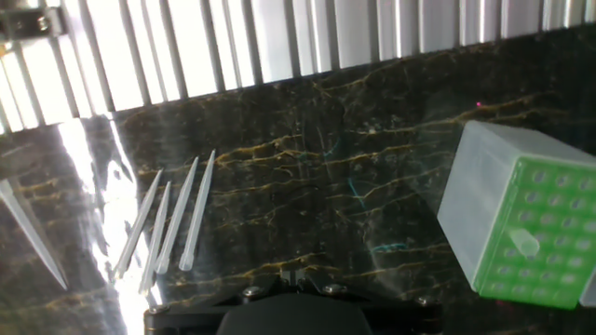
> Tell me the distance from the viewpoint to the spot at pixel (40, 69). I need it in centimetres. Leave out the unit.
43
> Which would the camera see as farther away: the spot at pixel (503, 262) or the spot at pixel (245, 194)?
spot at pixel (245, 194)
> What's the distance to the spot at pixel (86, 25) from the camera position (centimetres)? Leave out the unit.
42
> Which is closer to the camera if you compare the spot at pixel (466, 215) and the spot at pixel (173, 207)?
spot at pixel (466, 215)
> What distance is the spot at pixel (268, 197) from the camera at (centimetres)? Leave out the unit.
47
